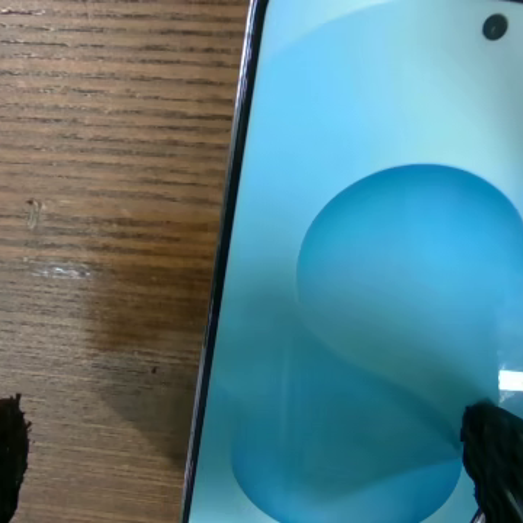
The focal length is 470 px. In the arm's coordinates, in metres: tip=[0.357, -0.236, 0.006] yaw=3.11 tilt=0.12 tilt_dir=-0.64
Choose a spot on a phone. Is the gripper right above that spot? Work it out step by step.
Phone: at (472, 131)
Where the gripper would land: (253, 406)
Gap right in the image ≈ 0.035 m
Gap up in the image ≈ 0.058 m
Image right, in the arm's axes = (cos(yaw), sin(yaw)) = (cos(3.11), sin(3.11)) = (-1.000, 0.032)
Image up, in the arm's axes = (-sin(yaw), cos(yaw)) = (-0.032, -1.000)
Move = gap right * image right + gap up * image up = 0.035 * (-1.000, 0.032) + 0.058 * (-0.032, -1.000) = (-0.037, -0.057) m
Target = tip + move = (0.357, -0.236) + (-0.037, -0.057) = (0.320, -0.293) m
Distance to move = sqrt((-0.037)^2 + (-0.057)^2) = 0.068 m
Lined up (within 0.02 m)? 0.068 >= 0.02, so no
